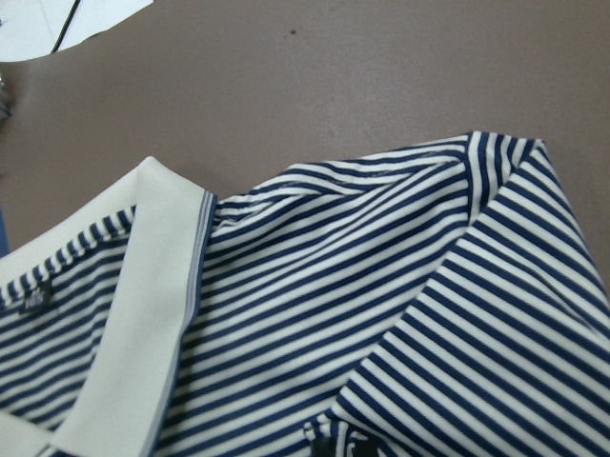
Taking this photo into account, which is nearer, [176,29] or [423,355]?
[423,355]

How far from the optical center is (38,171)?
24.1 centimetres

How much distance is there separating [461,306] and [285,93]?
0.14 m

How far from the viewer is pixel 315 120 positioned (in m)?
0.21

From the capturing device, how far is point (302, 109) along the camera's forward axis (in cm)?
21.9

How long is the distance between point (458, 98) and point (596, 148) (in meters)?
0.06

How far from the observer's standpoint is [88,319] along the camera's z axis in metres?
0.20

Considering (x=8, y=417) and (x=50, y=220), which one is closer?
(x=8, y=417)

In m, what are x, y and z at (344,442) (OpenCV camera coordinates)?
(0.013, 0.074, 0.151)

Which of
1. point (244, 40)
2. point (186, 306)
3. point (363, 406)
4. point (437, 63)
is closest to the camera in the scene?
point (363, 406)

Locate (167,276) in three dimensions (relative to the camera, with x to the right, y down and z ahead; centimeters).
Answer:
(-5.9, 2.1, 18.8)

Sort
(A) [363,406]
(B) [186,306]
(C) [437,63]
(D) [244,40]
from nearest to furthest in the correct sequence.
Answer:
(A) [363,406] → (B) [186,306] → (C) [437,63] → (D) [244,40]

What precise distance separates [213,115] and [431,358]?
0.520 ft

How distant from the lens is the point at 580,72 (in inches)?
7.63

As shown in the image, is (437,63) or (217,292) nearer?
(217,292)

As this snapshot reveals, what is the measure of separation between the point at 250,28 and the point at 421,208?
148 mm

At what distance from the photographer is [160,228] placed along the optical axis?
7.70 inches

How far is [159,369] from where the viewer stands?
0.578 ft

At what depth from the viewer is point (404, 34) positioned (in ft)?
0.73

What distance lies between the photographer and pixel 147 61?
0.831 feet

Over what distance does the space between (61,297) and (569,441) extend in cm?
20.8

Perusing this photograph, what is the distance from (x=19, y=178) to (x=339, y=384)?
206mm

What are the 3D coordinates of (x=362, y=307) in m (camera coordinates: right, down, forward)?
(0.022, 0.032, 0.173)
